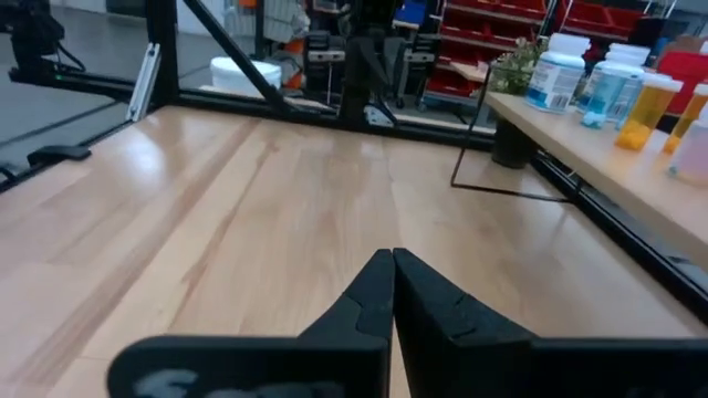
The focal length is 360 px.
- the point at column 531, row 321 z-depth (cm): 32
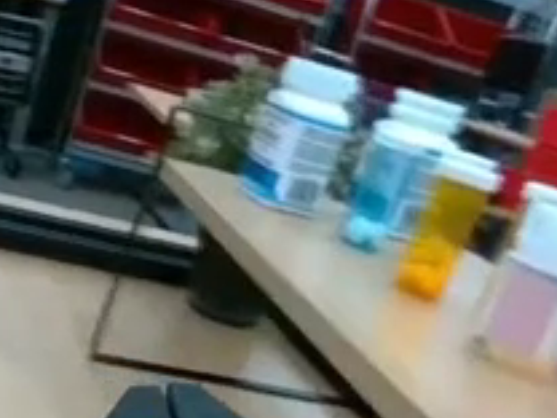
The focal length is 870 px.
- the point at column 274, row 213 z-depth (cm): 50
